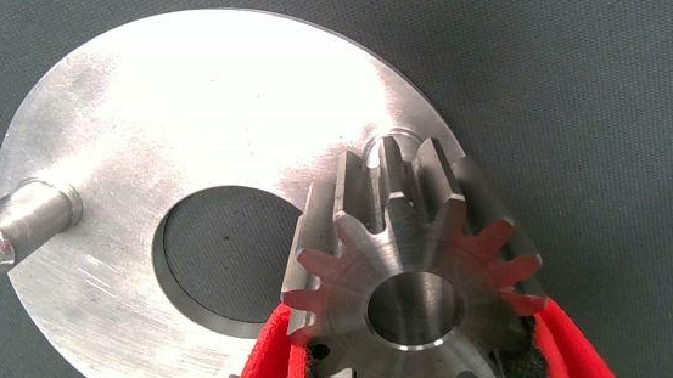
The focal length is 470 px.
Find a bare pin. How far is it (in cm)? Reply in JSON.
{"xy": [26, 221], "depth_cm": 10.8}
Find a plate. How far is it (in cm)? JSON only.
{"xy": [195, 106], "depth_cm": 11.6}
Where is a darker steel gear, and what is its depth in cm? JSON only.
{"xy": [414, 252], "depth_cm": 7.0}
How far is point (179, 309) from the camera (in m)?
0.14
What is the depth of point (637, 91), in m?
0.12
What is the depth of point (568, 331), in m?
0.07
